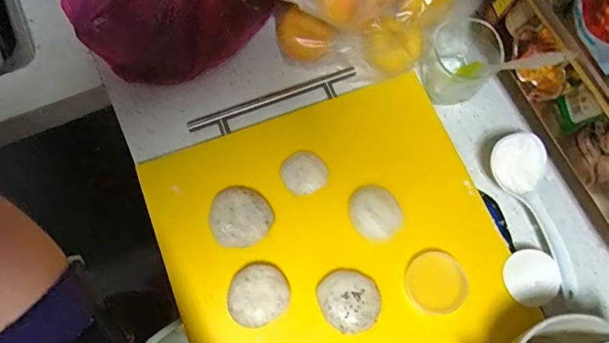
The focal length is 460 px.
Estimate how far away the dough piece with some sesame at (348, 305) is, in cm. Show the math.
Edge pixels: (317, 300), (381, 300)
Real size ≈ 6.1 cm
Size in pixels = 381 − 317 = 64 px
Distance from the camera = focal length × real size / size in pixels = 460 × 6.1 / 64 = 43.8 cm
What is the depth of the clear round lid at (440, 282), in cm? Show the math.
Edge pixels: (404, 282), (468, 282)
Real size ≈ 6.2 cm
Size in pixels = 468 − 404 = 64 px
Distance from the camera = focal length × real size / size in pixels = 460 × 6.2 / 64 = 44.6 cm
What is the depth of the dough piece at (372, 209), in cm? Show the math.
Edge pixels: (376, 185), (376, 241)
Real size ≈ 5.5 cm
Size in pixels = 241 − 185 = 56 px
Distance from the camera = focal length × real size / size in pixels = 460 × 5.5 / 56 = 45.2 cm
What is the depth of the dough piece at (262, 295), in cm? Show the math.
Edge pixels: (257, 262), (257, 328)
Real size ≈ 6.2 cm
Size in pixels = 328 − 262 = 66 px
Distance from the camera = focal length × real size / size in pixels = 460 × 6.2 / 66 = 43.2 cm
